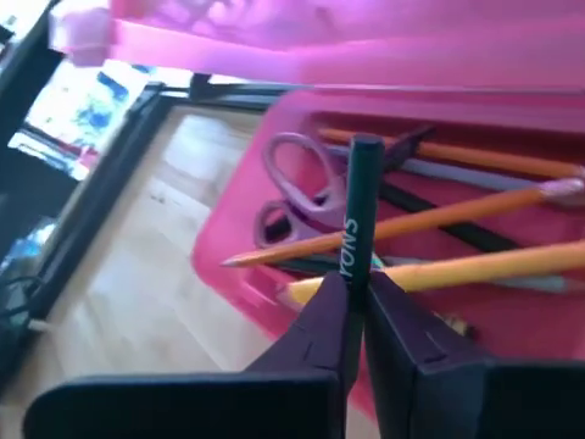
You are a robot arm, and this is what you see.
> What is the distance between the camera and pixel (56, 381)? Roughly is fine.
Around 41 centimeters
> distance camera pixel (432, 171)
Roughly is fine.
Around 20 centimeters
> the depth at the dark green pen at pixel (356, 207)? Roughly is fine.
Around 9 centimeters
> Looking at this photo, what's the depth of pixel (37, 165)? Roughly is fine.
Around 74 centimeters
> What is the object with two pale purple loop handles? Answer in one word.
Scissors
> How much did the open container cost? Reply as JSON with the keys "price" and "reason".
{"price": null, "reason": "I can't tell what the container cost from the photo."}
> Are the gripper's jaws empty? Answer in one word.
No
